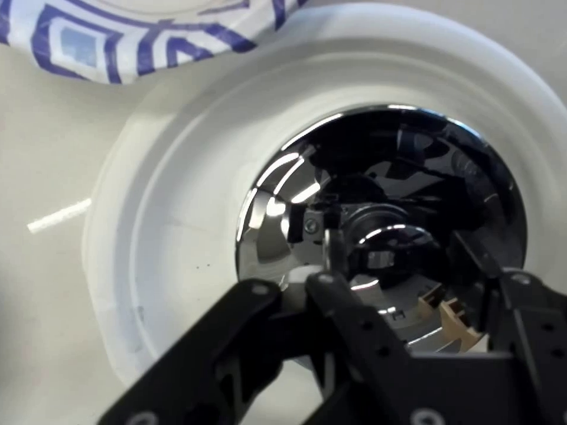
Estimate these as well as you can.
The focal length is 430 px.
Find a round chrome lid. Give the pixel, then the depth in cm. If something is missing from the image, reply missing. x=379, y=186, 18 cm
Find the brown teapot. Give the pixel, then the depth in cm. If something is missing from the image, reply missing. missing
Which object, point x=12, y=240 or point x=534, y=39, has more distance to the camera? point x=12, y=240
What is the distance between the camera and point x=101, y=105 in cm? 19
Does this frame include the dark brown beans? No
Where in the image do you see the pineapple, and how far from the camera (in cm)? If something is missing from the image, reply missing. missing
